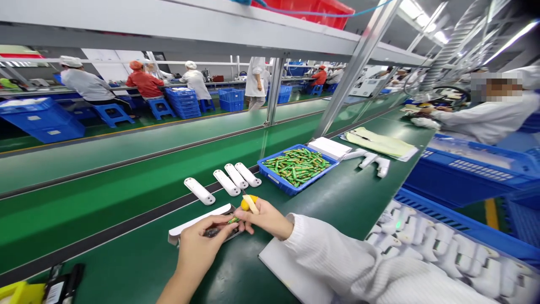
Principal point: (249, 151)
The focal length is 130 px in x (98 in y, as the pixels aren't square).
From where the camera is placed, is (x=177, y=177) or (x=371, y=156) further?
(x=371, y=156)

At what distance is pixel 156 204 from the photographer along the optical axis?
15.81 inches

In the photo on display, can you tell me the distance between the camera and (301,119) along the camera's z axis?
894mm

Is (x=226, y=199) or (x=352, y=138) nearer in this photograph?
(x=226, y=199)

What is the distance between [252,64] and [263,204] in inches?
101.75

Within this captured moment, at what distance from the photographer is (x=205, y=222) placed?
0.22 metres

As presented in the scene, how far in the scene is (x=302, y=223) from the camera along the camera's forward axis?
253 mm

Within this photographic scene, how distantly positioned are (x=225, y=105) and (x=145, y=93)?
1.54 m

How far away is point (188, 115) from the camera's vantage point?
9.381ft

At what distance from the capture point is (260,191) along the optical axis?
431 millimetres

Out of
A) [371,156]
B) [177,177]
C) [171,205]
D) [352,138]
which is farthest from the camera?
[352,138]

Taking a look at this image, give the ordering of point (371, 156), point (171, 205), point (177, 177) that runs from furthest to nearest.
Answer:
point (371, 156) > point (177, 177) > point (171, 205)

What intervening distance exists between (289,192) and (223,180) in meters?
0.22

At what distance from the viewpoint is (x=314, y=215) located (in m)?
0.36

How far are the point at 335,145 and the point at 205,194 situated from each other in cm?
54.3

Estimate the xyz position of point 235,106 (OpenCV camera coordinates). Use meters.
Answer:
(-0.341, -1.472, 3.220)

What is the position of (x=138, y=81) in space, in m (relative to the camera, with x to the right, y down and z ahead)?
(-1.845, -1.560, 2.193)

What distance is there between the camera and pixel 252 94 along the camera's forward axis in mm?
2445

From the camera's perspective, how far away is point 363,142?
71.5 centimetres

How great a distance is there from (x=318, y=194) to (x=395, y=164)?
0.47 metres

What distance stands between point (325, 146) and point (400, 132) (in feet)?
3.12

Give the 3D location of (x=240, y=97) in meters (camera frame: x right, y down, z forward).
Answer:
(-0.196, -1.761, 3.167)
